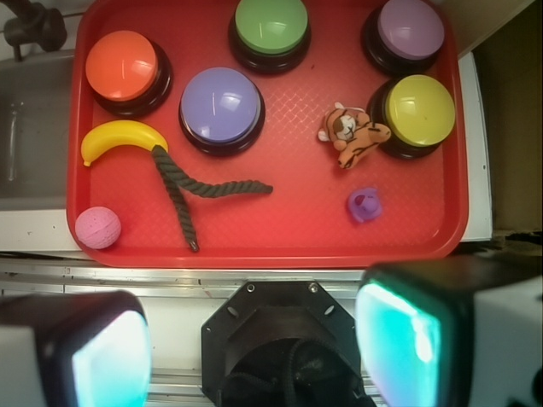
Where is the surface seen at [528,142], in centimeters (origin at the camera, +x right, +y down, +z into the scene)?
(27.0, -6.5, 28.0)

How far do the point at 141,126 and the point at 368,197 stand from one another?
23.4 centimetres

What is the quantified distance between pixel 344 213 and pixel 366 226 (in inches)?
1.06

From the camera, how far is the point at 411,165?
0.304 metres

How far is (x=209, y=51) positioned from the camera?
0.299 meters

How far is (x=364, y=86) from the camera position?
30.7 centimetres

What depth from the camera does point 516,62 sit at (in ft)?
0.920

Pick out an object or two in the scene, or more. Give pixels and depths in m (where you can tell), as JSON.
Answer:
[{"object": "lavender-blue button", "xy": [221, 106], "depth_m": 0.259}, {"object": "rope", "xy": [187, 188]}, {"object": "tray", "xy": [280, 236], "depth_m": 0.291}, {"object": "banana", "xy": [122, 136], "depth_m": 0.269}, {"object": "green button", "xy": [271, 24], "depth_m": 0.272}]

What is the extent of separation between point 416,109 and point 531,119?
0.420 feet

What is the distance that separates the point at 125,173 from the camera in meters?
0.285

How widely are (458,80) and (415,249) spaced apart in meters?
0.192

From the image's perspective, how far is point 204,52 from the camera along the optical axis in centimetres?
29.9

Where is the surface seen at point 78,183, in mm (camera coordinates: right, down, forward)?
(-195, -21, 269)

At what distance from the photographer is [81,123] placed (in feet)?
0.900

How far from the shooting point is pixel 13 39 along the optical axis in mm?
265
